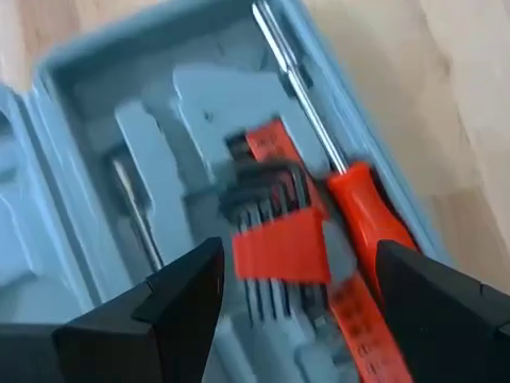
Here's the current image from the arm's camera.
[request] Distance from the jaw tips to the orange grip near [375, 225] along the approach axis?
[reply] 27 mm
[request] How far is the orange grip near [375, 225] displaced sideways from the gripper fingers?
[A] 32 mm to the left
[B] 32 mm to the right
[reply] [B]
